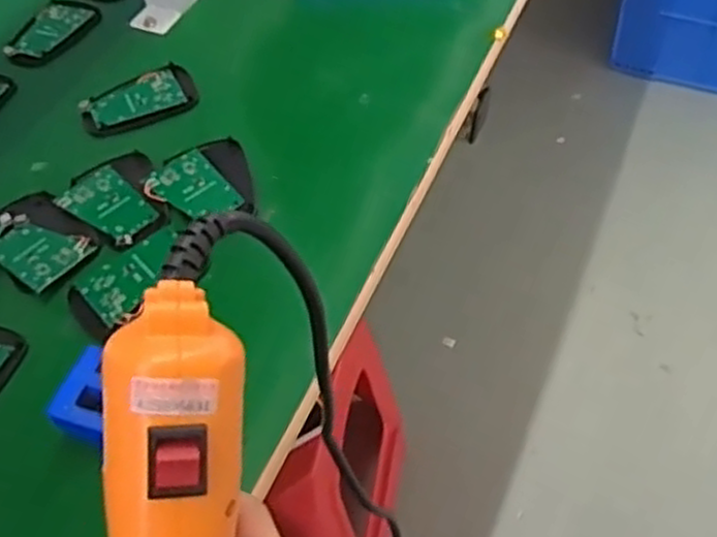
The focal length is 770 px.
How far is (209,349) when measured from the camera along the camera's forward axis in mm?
222

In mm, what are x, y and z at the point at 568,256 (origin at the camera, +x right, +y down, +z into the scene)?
(394, -22, 1445)

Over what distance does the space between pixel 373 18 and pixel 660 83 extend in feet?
3.650

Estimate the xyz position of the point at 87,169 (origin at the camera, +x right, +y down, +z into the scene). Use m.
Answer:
(-0.223, -0.081, 0.641)

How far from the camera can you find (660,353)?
4.312ft

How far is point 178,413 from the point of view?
212mm

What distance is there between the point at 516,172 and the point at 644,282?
33.3 centimetres

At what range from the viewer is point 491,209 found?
4.835 ft

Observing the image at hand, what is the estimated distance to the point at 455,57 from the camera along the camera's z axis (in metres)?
0.916

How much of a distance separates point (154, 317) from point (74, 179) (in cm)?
44.2

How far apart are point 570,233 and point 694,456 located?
1.549 feet

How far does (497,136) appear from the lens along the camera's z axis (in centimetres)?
160.6

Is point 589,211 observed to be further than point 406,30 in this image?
Yes

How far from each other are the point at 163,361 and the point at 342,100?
28.53 inches

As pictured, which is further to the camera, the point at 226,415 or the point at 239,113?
the point at 239,113

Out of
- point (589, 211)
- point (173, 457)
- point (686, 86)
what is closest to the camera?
point (173, 457)

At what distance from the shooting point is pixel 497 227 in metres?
1.446

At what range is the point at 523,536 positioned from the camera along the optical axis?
113.6cm

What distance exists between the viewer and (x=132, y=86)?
0.694 metres

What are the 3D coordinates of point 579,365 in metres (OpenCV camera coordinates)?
(0.372, 0.163, 1.296)

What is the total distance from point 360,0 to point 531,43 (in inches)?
40.81

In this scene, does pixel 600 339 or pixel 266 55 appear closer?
pixel 266 55

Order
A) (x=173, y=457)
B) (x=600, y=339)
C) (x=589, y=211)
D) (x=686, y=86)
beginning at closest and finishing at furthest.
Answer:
1. (x=173, y=457)
2. (x=600, y=339)
3. (x=589, y=211)
4. (x=686, y=86)
